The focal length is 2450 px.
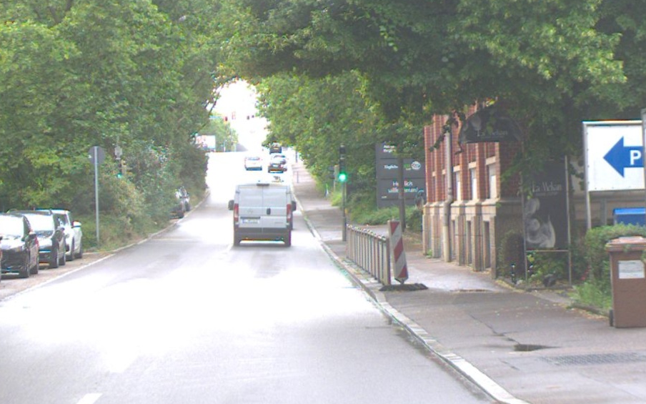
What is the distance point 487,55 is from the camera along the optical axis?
40912 millimetres

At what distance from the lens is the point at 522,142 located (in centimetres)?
4572

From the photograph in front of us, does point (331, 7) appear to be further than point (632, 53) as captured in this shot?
Yes

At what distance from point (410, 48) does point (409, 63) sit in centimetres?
82

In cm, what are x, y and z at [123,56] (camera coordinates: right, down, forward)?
(-625, -454, 7708)

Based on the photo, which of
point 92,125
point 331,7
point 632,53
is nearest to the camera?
point 632,53

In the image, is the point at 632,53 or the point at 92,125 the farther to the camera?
the point at 92,125

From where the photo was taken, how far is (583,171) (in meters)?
41.1

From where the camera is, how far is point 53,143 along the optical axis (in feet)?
250

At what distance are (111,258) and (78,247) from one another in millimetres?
2986

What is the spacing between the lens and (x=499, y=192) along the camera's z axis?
54.3 metres

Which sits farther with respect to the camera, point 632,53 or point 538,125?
point 538,125

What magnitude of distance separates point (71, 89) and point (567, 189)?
35.6 meters

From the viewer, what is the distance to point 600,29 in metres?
37.5

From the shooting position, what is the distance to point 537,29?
38062 mm

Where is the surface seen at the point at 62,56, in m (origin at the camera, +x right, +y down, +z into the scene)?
(-7.94, -4.42, 74.62)

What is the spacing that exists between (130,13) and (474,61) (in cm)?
3693

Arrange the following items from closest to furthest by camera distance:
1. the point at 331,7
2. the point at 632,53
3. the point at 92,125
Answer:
the point at 632,53 < the point at 331,7 < the point at 92,125

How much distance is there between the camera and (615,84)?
123 ft

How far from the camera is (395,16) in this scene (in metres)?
39.3

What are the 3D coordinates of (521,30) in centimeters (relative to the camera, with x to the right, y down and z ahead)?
(307, -264, 3812)

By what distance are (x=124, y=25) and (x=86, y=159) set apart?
4.25 m

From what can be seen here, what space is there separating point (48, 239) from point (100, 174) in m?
20.0
